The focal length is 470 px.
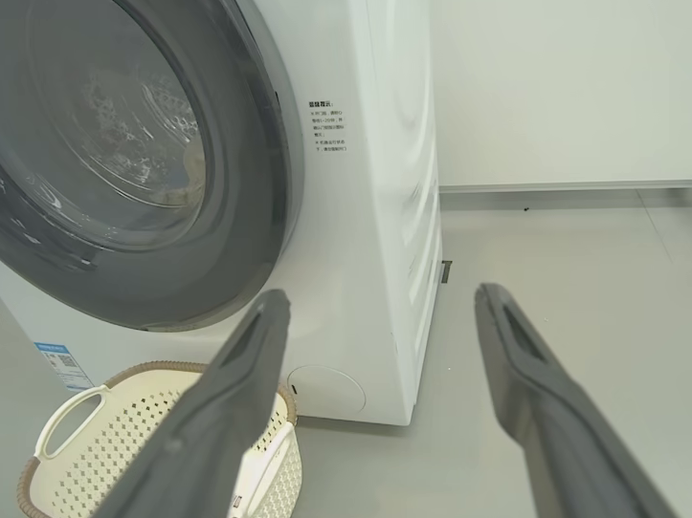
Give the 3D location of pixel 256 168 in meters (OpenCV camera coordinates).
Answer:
(-0.079, -0.081, 0.423)

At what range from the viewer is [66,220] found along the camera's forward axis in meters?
0.60

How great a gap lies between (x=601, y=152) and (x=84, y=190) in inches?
38.87

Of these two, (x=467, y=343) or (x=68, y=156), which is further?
(x=467, y=343)

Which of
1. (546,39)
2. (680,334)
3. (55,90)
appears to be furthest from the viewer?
(546,39)

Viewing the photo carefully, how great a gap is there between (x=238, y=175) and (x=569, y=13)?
2.607 feet

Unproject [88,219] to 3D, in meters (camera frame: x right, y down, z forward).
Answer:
(-0.318, -0.050, 0.607)

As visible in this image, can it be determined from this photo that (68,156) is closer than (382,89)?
No

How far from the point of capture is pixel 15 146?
1.873ft

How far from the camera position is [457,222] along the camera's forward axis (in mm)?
1132

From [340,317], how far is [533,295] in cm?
47.0

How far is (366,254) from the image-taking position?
0.49 m

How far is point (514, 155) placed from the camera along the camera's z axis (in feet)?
3.43

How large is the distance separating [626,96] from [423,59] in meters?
0.54

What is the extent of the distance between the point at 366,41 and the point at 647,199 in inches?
39.11

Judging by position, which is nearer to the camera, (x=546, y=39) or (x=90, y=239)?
(x=90, y=239)

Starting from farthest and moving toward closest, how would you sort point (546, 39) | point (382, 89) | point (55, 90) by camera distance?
point (546, 39)
point (55, 90)
point (382, 89)

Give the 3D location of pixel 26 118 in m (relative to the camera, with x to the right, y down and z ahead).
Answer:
(-0.372, -0.164, 0.565)

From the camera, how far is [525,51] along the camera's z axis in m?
0.92

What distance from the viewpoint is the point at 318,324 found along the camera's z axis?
57.4 cm

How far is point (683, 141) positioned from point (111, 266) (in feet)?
3.62

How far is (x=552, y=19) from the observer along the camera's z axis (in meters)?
0.88

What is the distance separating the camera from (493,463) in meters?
0.61
